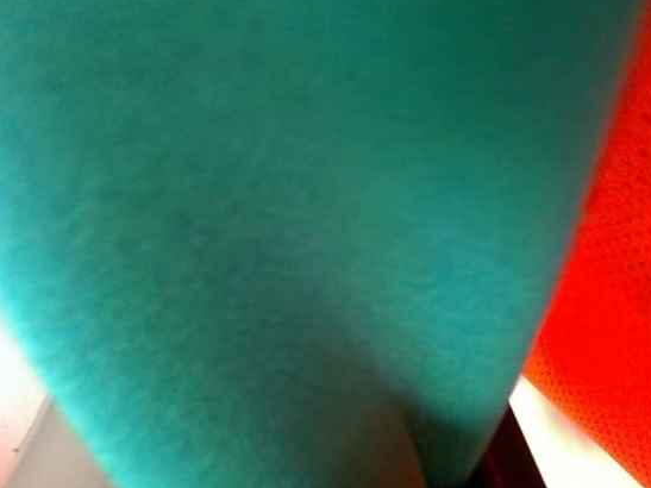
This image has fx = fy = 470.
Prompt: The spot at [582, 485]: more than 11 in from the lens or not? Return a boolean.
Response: False

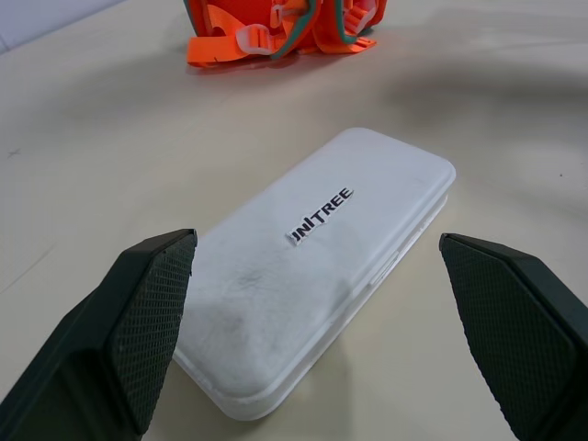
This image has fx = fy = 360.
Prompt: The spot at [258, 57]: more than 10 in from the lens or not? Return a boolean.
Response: True

